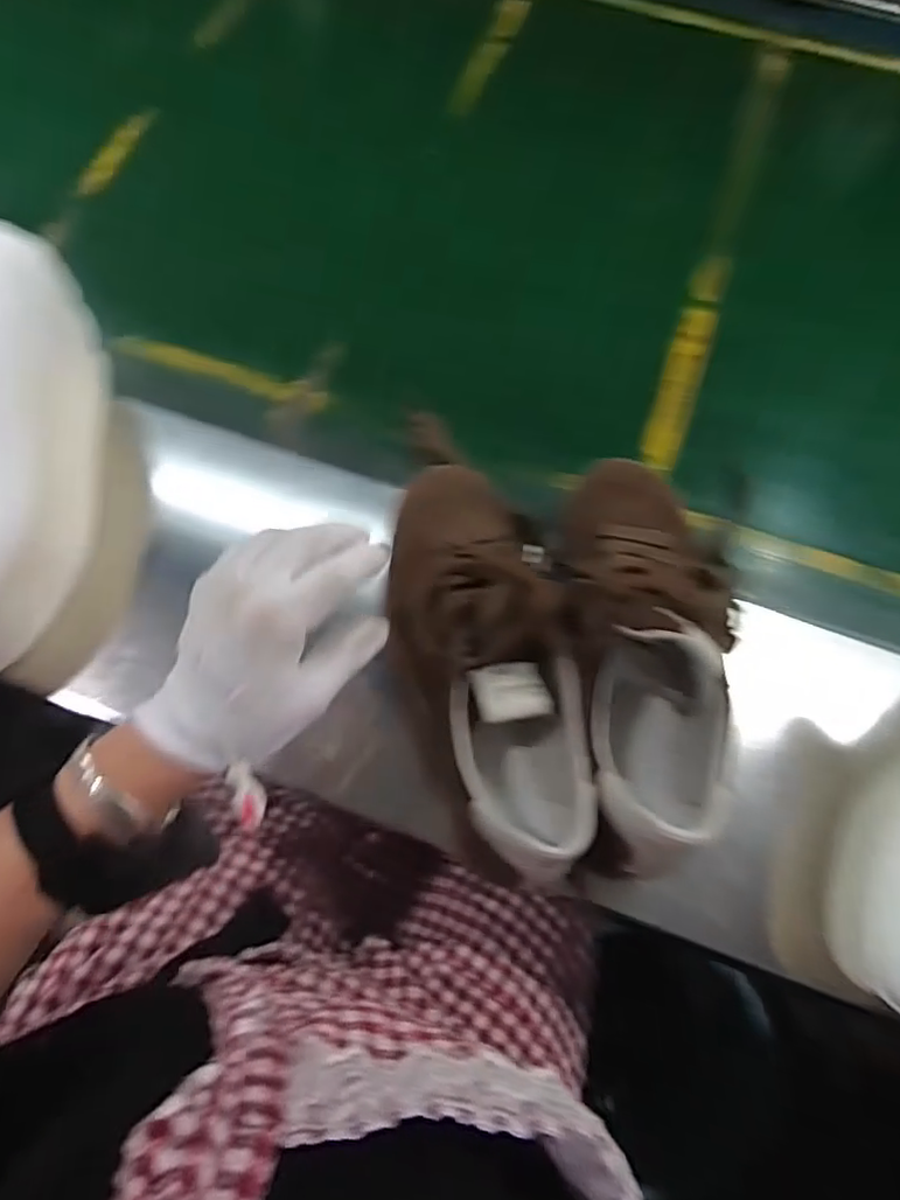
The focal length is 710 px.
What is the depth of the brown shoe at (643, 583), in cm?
44.1
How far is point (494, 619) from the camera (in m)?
0.405
